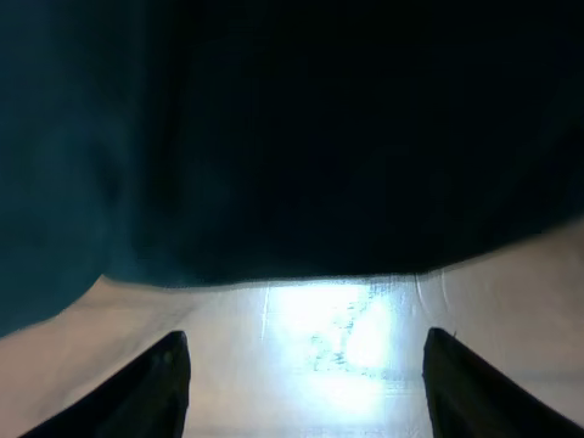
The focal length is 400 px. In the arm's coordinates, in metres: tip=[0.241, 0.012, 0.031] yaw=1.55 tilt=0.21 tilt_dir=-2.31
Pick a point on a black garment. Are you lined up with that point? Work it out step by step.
Black garment: at (333, 186)
Where the gripper would land: (324, 283)
Gap right in the image ≈ 0.003 m
Gap up in the image ≈ 0.035 m
Image right, in the arm's axes = (cos(yaw), sin(yaw)) = (cos(1.55), sin(1.55)) = (0.021, 1.000)
Image up, in the arm's axes = (-sin(yaw), cos(yaw)) = (-1.000, 0.021)
Move = gap right × image right + gap up × image up = 0.003 × (0.021, 1.000) + 0.035 × (-1.000, 0.021) = (-0.035, 0.004) m
New position = tip + move = (0.241, 0.012) + (-0.035, 0.004) = (0.206, 0.016) m
Distance to move = √((-0.035)² + 0.004²) = 0.035 m
Lined up (within 0.02 m)? 0.035 ≥ 0.02, so no
